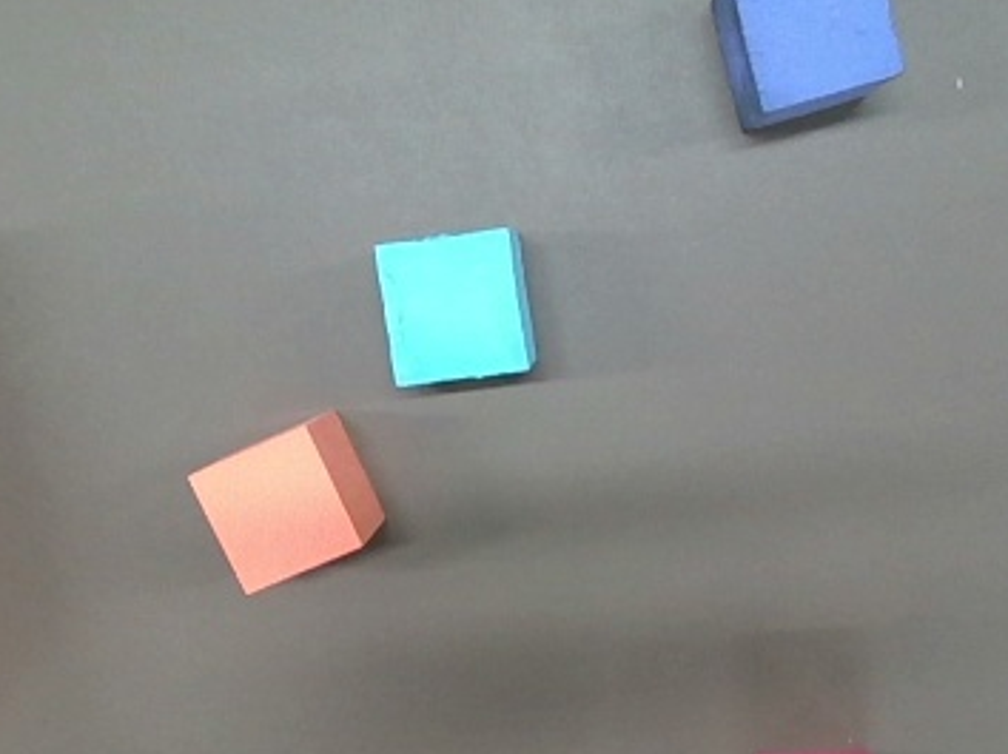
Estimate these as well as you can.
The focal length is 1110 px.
the block @ (289, 505) breadth:
2.9 inches
the block @ (289, 505) depth value:
19.1 inches
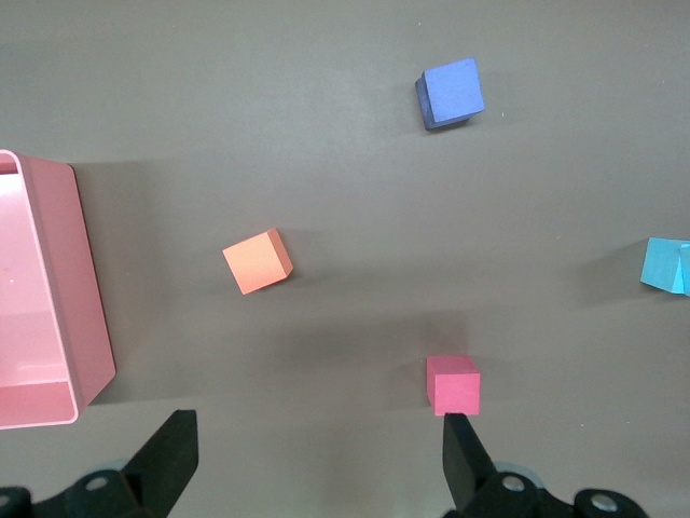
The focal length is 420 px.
the block @ (260, 263) depth value:
19.7 inches
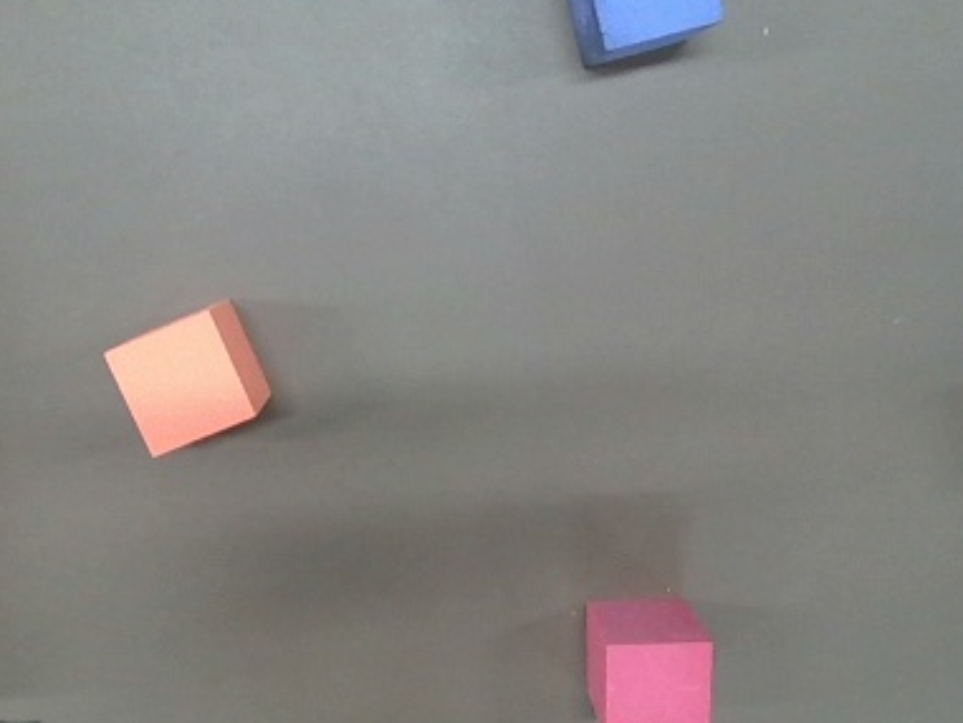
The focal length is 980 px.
the block @ (193, 382) depth value:
19.6 inches
